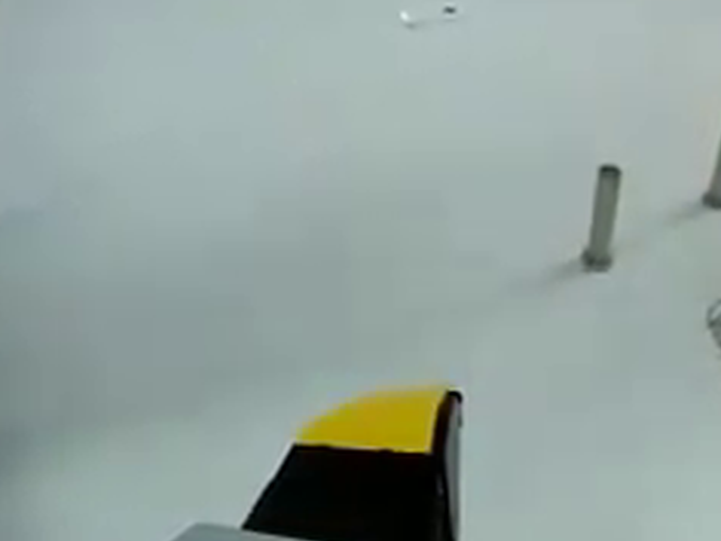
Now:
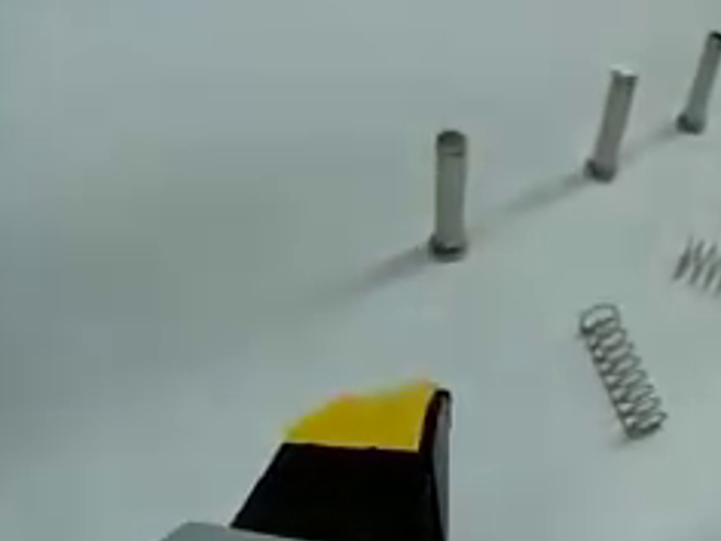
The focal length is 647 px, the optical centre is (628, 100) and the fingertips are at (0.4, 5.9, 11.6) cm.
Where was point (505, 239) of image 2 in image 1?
[645, 254]
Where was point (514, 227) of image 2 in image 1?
[653, 244]
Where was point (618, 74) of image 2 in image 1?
out of view
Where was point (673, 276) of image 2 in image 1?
out of view
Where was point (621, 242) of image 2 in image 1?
out of view
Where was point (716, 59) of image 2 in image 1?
out of view
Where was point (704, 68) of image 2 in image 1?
out of view
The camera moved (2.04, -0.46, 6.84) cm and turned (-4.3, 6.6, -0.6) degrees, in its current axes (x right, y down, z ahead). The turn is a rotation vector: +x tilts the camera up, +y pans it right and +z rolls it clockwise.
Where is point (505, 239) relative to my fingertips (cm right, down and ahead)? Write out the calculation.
In image 1: (645, 254)
Lens distortion: small
Corrected for the turn = (645, 254) rotated by (4.3, -6.6, 0.6) degrees = (569, 204)
Disparity in x = 569 - 505 = 64 px
Pixels from centre = 569 - 628 = -59 px
Depth = (focal length · move right - pixels from centre · move ahead) / disparity = (647 · 2.04 - (-59) · 6.84) / 64 = (1319.88 - (-403.56)) / 64 = 1723.44 / 64 = 26.9 cm
Right of the camera ≈ -5.2 cm
Down from the camera ≈ 6.0 cm
Offset = (right, down, depth) - fingertips = (-5.2, 6.0, 26.9) - (0.4, 5.9, 11.6) = (-5.6, 0.1, 15.3) cm
Between the fingers? no
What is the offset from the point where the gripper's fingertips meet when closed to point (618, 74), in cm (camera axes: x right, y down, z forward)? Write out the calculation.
In image 1: out of view, so can't triangulate
Depth by eye ≈ 28.8 cm
Right of the camera = (x - centre x) · depth / focal length = (618 - 628) · 28.8 / 647 = -0.4 cm
Down from the camera = (y - centre y) · depth / focal length = (74 - 100) · 28.8 / 647 = -1.2 cm
Offset = (right, down, depth) - fingertips = (-0.4, -1.2, 28.8) - (0.4, 5.9, 11.6) = (-0.8, -7.1, 17.2) cm
Between the fingers? no
